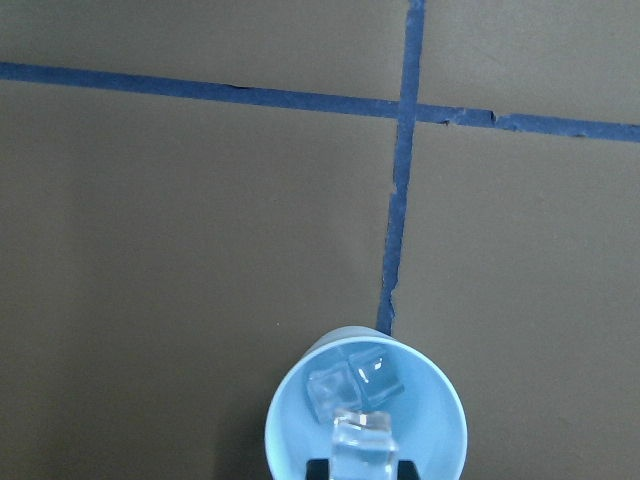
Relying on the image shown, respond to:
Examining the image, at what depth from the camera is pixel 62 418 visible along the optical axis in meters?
0.258

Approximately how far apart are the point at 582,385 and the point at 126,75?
1.011ft

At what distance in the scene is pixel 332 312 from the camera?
0.258m

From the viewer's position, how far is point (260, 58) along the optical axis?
0.259m

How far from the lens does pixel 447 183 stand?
258mm

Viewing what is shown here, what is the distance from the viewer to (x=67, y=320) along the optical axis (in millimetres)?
259

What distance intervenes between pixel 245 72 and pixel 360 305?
0.477ft

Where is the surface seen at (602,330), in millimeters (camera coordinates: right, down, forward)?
(157, 51, 257)

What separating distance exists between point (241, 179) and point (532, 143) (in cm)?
16.4

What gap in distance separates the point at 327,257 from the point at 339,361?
57mm

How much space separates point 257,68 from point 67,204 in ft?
0.430

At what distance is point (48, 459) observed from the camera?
0.258 m

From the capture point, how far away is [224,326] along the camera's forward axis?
0.258 m

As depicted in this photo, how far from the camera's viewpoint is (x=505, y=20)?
259 millimetres

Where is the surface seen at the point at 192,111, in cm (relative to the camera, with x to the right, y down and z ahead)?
(-7.2, -7.1, 25.9)

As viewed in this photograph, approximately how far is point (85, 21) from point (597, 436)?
1.213ft

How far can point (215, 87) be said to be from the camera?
0.850 ft

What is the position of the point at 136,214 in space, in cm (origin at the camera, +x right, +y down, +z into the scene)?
(-10.3, -1.3, 25.9)
